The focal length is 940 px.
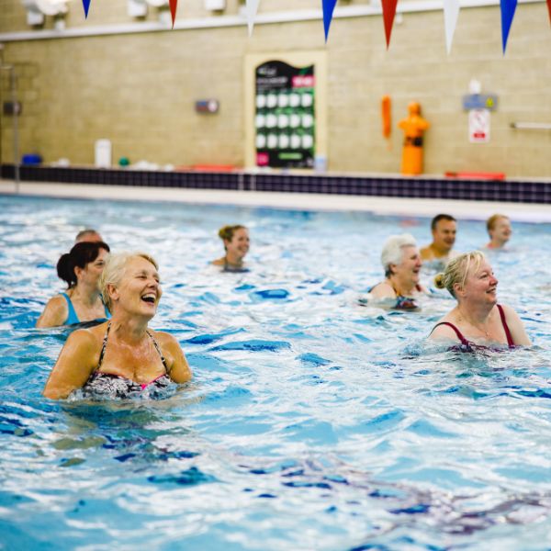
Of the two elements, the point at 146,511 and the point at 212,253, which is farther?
the point at 212,253

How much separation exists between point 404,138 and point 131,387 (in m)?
12.1

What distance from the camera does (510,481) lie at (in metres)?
3.81

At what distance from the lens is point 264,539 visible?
11.0ft

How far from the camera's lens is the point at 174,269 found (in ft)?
31.2

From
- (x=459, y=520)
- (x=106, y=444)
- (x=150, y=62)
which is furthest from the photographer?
(x=150, y=62)

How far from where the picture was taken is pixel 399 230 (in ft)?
39.9

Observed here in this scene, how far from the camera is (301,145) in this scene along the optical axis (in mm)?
17078

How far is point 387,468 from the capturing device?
3961 millimetres

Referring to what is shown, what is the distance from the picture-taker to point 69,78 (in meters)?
19.7

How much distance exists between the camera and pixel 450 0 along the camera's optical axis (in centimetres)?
652

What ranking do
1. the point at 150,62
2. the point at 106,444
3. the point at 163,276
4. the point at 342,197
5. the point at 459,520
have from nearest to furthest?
the point at 459,520 → the point at 106,444 → the point at 163,276 → the point at 342,197 → the point at 150,62

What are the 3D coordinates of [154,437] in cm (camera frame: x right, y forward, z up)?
(-54, 416, -72)

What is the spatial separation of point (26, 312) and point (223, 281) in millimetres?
2087

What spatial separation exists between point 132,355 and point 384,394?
1.38 metres

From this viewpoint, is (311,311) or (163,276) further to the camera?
(163,276)

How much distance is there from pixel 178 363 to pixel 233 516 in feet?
4.06

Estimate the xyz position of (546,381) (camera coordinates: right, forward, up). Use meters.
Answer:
(1.49, 5.16, -0.58)

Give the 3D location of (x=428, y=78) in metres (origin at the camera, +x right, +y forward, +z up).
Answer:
(2.54, 15.56, 3.27)

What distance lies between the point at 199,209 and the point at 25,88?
753 centimetres

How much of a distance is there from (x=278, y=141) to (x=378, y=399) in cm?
1281

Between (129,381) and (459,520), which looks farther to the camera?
(129,381)

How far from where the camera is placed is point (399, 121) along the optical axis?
1585 centimetres
